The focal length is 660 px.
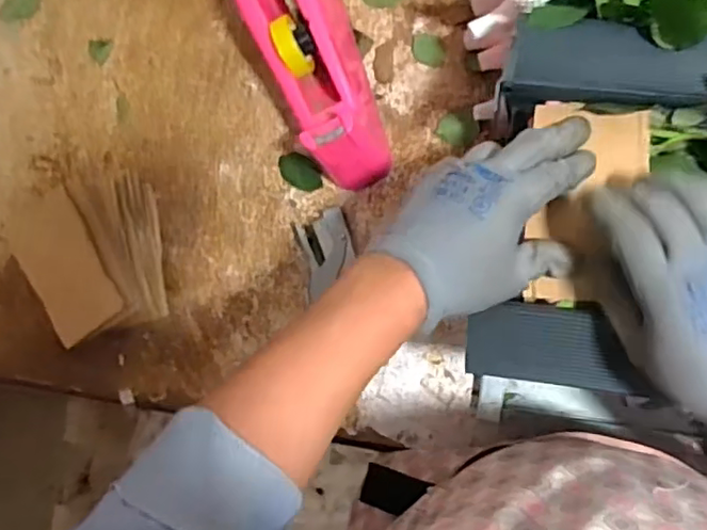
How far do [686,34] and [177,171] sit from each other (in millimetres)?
490

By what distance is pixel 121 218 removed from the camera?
0.670 metres

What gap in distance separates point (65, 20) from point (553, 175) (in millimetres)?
585

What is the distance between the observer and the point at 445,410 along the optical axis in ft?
1.985

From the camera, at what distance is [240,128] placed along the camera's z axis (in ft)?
2.251

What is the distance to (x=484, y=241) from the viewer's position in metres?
0.386

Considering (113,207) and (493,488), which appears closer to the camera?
(493,488)

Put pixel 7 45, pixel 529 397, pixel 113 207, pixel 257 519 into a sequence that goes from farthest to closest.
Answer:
pixel 7 45
pixel 113 207
pixel 529 397
pixel 257 519

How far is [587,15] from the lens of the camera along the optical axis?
1.521 feet

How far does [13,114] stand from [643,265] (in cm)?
68.0

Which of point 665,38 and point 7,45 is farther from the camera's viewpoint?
point 7,45

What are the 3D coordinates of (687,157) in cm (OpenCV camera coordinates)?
(23.8, -7.6, 44.4)

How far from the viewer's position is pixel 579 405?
0.560m

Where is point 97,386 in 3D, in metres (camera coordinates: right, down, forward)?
(-0.256, 0.125, 0.697)

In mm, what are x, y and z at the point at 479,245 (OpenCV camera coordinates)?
(77, -11, 386)

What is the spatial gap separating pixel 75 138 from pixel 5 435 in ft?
4.047

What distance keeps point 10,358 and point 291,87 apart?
0.419m

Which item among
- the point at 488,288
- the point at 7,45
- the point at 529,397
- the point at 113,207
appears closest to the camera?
the point at 488,288

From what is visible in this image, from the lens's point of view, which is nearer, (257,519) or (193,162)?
(257,519)

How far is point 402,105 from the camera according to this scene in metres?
0.641

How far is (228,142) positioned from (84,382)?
11.20 inches

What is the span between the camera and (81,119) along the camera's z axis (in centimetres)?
73.8

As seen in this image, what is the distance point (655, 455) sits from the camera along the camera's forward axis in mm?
422
